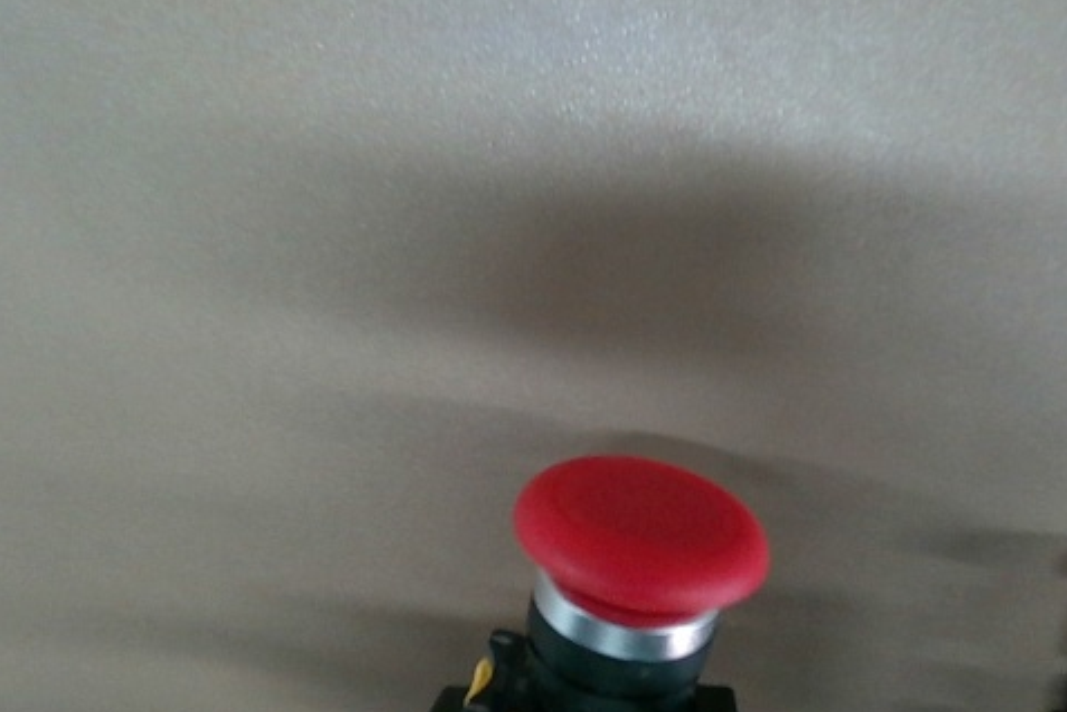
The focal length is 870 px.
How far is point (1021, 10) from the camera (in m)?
0.142
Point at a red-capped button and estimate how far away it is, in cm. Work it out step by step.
Position in the image: (649, 545)
Opposite edges: (522, 541), (766, 541)
Apparent size = 766 - 522 = 244 px
True size ~ 3.6 cm
Distance = focal length * true size / apparent size = 870 * 3.6 / 244 = 12.8 cm
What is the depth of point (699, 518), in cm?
13.1
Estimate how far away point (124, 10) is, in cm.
14.9
